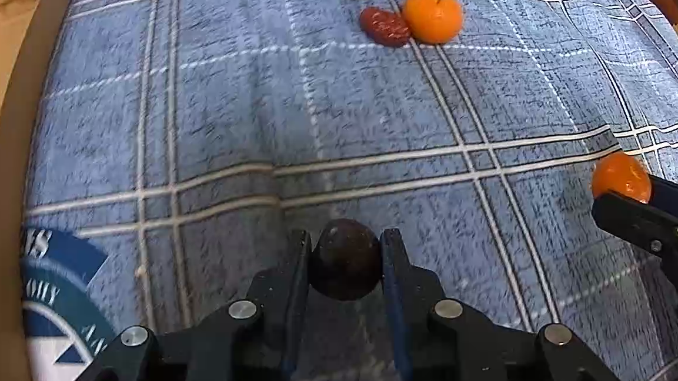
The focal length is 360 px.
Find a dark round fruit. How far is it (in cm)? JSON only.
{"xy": [345, 267], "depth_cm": 10.6}
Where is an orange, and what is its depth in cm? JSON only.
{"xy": [433, 15], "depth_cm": 19.1}
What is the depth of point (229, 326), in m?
0.067
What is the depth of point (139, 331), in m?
0.061
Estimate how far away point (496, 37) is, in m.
0.220
